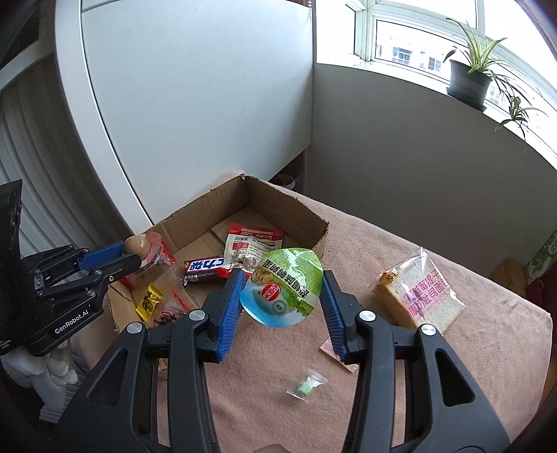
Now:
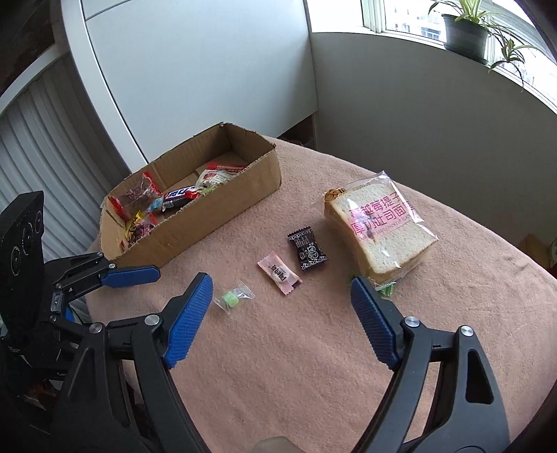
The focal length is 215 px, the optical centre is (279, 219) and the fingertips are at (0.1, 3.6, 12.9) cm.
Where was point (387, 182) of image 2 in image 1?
[427, 259]
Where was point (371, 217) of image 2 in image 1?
[420, 297]
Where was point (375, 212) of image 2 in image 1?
[423, 292]
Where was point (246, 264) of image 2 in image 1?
[307, 350]
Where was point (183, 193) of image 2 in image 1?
[210, 267]
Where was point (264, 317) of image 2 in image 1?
[338, 396]
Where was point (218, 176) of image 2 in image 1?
[252, 248]
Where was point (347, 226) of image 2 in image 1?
[403, 308]
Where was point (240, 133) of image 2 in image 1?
[269, 192]
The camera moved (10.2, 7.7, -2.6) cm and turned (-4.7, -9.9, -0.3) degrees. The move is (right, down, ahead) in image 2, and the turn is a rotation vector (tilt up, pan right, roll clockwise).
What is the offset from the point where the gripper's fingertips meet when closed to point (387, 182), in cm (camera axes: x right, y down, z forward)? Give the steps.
Same point in image 1: (427, 259)
Lens distortion: too large to triangulate
Estimated depth ≈ 21.4 cm
Right of the camera ≈ 12.0 cm
Down from the camera ≈ -4.2 cm
Offset = (right, down, depth) − fingertips = (12.0, -4.2, 21.4) − (0.1, 3.6, 12.9) = (11.9, -7.8, 8.5) cm
Would the fingertips close on that exact spot? no
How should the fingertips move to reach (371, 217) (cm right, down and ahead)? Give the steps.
Same point in image 1: (420, 297)
Lens distortion: too large to triangulate
Estimated depth ≈ 19.6 cm
Right of the camera ≈ 9.0 cm
Down from the camera ≈ -0.3 cm
Offset = (right, down, depth) − fingertips = (9.0, -0.3, 19.6) − (0.1, 3.6, 12.9) = (8.9, -3.9, 6.7) cm
Would the fingertips close on that exact spot? no
